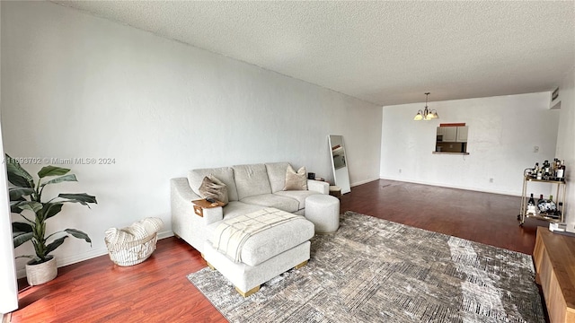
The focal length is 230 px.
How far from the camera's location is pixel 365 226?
355 cm

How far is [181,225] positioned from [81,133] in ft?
4.72

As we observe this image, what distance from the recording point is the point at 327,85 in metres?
5.26

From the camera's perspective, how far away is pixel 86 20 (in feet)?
7.90

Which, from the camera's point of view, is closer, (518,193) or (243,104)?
(243,104)

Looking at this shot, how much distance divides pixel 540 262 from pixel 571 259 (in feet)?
1.76

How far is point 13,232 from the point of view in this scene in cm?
192

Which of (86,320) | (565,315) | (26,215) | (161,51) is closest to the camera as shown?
(565,315)

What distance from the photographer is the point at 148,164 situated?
289 centimetres

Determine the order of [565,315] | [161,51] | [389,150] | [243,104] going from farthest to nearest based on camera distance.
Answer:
[389,150], [243,104], [161,51], [565,315]

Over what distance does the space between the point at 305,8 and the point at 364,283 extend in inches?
104

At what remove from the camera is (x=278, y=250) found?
2.09 metres

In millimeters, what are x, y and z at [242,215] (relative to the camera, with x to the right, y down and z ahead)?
(-486, 582, 2506)

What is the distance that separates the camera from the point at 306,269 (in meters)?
2.36

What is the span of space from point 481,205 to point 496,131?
7.88ft

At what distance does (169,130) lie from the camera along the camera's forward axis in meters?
3.04

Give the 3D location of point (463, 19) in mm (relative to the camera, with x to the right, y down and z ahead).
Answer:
(1760, -1427, 2344)

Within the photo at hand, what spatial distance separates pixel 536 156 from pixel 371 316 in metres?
6.70

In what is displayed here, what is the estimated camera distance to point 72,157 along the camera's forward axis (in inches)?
94.4

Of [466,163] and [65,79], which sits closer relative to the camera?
[65,79]

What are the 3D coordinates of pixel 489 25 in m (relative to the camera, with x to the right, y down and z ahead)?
(2.11, -1.43, 2.45)

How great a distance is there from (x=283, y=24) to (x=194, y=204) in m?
2.18

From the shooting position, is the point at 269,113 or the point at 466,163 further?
the point at 466,163
